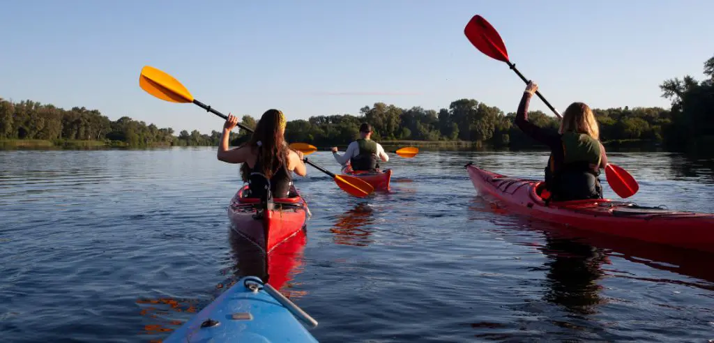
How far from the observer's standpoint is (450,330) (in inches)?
139

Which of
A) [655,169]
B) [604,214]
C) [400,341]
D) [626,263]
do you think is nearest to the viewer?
[400,341]

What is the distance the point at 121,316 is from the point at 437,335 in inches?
85.0

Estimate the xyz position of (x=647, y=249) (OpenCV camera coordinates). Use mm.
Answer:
(3230, 873, 6055)

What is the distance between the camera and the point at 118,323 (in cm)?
363

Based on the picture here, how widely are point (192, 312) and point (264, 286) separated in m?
1.13

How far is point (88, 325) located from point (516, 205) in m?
6.99

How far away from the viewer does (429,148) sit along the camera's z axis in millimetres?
63719

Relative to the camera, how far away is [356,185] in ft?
29.4

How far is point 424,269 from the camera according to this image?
5.20 meters

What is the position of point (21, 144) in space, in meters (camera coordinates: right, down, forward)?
(-46.32, -3.71, 75.25)

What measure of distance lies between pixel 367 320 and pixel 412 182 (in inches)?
486

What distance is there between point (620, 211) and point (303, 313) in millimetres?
5326

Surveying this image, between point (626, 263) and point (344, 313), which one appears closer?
point (344, 313)

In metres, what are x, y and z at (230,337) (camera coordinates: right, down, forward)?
(-0.52, 0.69, 2.24)

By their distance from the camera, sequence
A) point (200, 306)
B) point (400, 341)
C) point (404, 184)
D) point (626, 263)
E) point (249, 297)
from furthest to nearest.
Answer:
1. point (404, 184)
2. point (626, 263)
3. point (200, 306)
4. point (400, 341)
5. point (249, 297)

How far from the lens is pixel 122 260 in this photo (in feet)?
18.1

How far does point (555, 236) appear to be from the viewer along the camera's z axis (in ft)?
22.7

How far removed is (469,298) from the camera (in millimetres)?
4230

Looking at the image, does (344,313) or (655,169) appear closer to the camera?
(344,313)

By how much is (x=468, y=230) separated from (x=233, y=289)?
200 inches

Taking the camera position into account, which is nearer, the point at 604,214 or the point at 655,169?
the point at 604,214

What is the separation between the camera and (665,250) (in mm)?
5996
